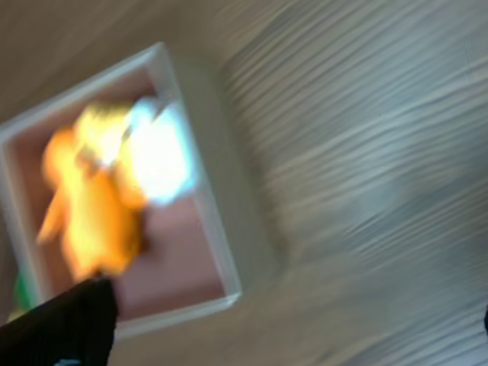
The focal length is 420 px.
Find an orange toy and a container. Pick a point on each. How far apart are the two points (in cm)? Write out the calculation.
Orange toy: pixel (87, 214), depth ≈ 37.4 cm
Container: pixel (207, 257), depth ≈ 40.2 cm
Gap in the image plane ≈ 11.1 cm
Depth gap = 40.2 − 37.4 = 2.8 cm
Straight-line distance = √(gap in the image plane² + depth gap²) = √(11.1² + 2.8²) = 11.4 cm
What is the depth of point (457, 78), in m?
0.323
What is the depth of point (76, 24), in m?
0.445
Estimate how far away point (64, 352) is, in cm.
7.7
